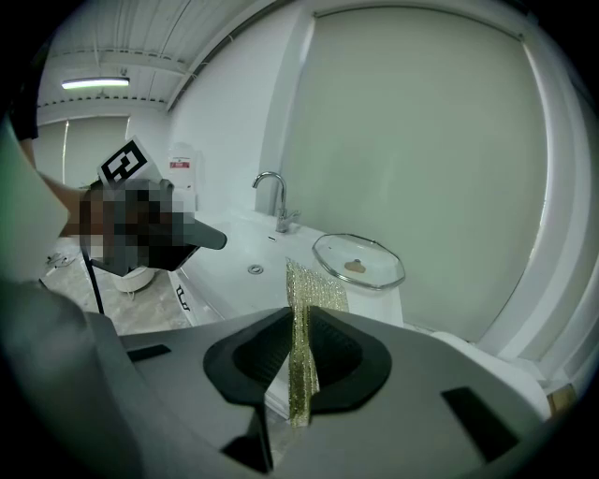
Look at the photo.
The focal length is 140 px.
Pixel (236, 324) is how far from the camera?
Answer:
Approx. 76mm.
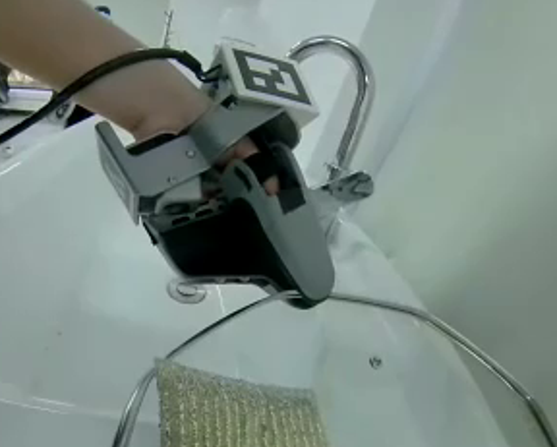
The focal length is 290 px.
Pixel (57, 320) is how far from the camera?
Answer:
Approx. 265mm.
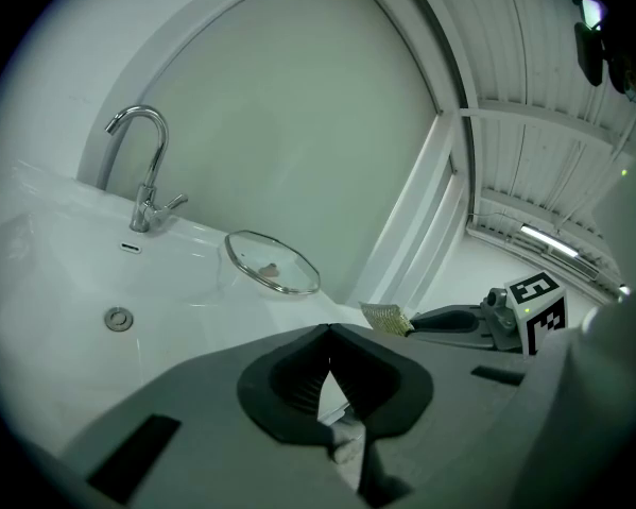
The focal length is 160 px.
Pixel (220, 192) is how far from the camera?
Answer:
Approx. 522mm.
